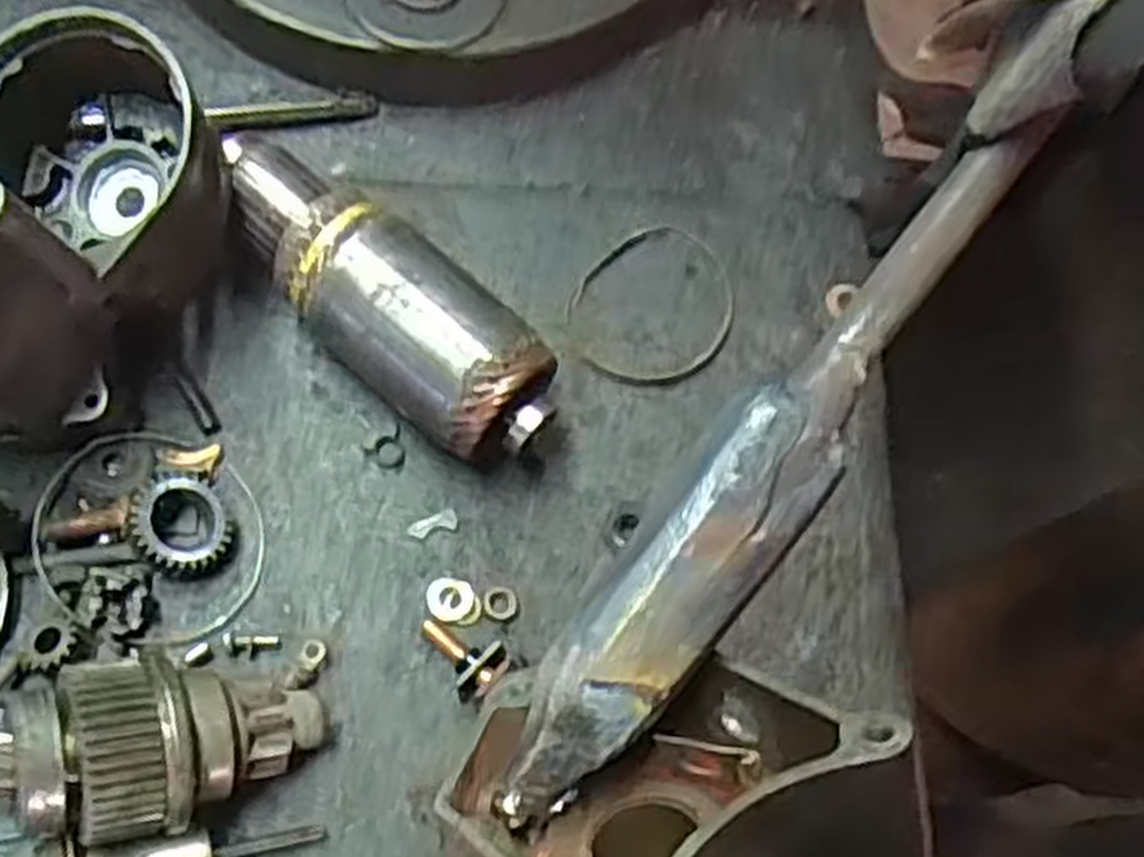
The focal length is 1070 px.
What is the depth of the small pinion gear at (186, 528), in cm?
36.8
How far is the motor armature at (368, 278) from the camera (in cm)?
37.1
